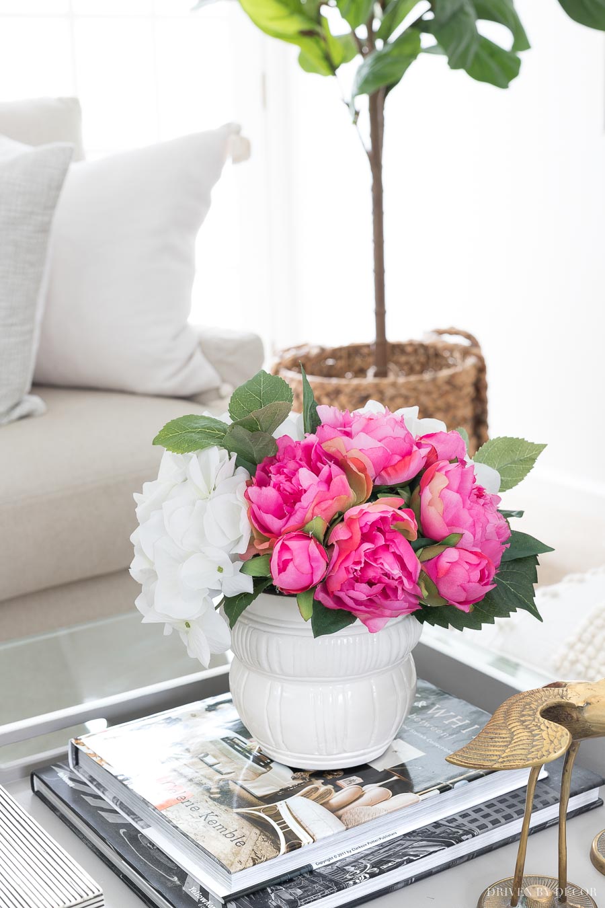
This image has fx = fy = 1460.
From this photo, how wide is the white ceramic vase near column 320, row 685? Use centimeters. Roughly 15.4 cm
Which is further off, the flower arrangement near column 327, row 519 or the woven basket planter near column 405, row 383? The woven basket planter
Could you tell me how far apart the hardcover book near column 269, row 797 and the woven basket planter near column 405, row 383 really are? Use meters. Roughly 1.288 m
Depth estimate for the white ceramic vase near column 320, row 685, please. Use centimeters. Roughly 122.1 cm
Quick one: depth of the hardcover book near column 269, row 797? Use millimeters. Roughly 1219 mm
